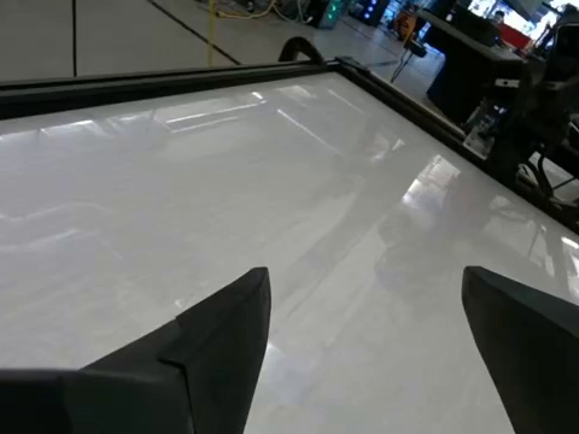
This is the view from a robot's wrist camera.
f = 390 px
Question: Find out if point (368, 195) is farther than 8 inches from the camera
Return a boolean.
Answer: True

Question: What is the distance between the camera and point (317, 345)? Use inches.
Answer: 11.2 inches.

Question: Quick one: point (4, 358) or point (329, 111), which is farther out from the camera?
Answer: Point (329, 111).

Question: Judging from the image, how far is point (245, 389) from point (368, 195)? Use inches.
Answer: 16.4 inches.

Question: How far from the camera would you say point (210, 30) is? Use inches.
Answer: 107.3 inches.

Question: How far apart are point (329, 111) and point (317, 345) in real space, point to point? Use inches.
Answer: 17.9 inches.

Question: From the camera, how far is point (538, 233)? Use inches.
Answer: 24.6 inches.

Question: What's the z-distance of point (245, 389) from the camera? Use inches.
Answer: 3.4 inches.

